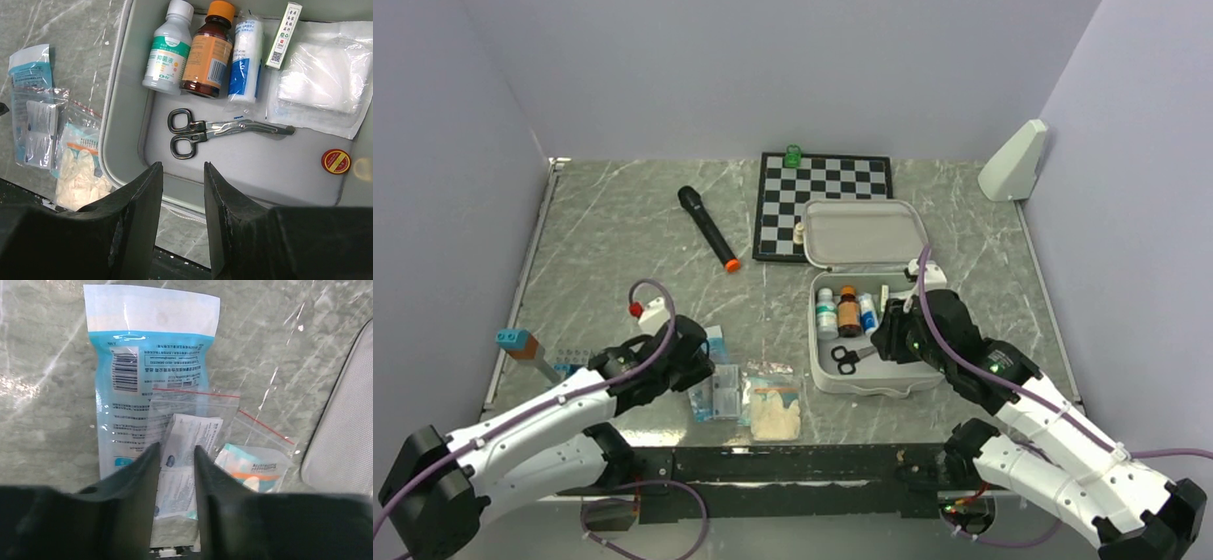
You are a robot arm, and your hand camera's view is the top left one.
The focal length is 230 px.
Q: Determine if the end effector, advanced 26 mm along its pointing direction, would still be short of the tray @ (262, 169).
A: yes
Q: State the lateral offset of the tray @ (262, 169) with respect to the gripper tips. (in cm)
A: right by 8.5
